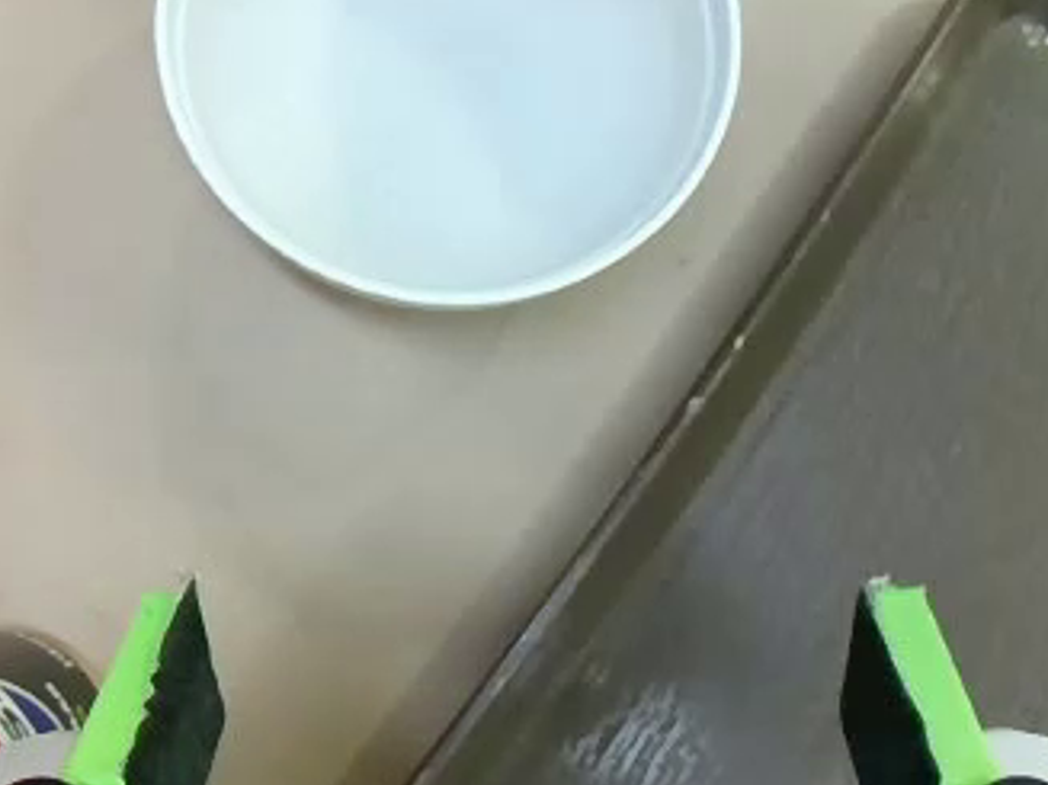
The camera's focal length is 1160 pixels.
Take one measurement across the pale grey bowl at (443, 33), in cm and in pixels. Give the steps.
Actual size ~ 11.3 cm
Edge pixels: (155, 36), (738, 36)
Apparent size = 738 - 155 = 583 px
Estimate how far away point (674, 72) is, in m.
0.236
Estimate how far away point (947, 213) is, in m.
0.273
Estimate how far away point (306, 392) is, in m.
0.249
